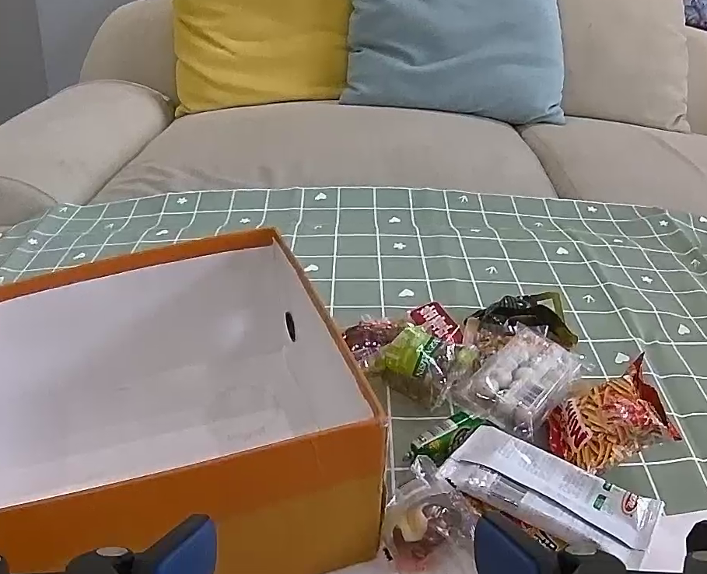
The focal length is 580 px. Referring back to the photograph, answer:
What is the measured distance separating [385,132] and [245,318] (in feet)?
2.063

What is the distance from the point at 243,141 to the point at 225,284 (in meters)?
0.593

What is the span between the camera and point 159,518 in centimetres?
24.2

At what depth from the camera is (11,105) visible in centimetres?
248.8

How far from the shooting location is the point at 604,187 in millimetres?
853

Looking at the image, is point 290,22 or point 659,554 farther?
point 290,22

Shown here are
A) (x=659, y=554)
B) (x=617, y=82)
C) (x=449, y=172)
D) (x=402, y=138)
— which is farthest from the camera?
(x=617, y=82)

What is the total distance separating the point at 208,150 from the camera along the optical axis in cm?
94.3

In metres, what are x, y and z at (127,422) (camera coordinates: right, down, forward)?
(-0.174, 0.100, 0.415)

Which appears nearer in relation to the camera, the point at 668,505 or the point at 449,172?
the point at 668,505

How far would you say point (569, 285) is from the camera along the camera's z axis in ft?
1.956

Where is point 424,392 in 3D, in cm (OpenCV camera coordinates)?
(5.2, 7.7, 42.1)

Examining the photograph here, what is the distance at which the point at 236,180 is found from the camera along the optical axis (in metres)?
0.830

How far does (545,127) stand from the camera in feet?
3.562

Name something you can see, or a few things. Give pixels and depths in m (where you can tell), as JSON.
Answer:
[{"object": "big orange box", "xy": [92, 489]}, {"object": "small clear bag", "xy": [423, 524]}, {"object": "yellow cushion", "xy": [260, 19], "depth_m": 1.151}, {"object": "pale sofa", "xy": [341, 155], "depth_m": 0.898}, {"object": "blue cushion", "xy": [454, 22], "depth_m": 1.084}]

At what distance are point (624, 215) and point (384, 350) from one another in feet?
1.708

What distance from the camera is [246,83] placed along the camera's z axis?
3.885 ft

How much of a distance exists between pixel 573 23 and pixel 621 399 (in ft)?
3.471
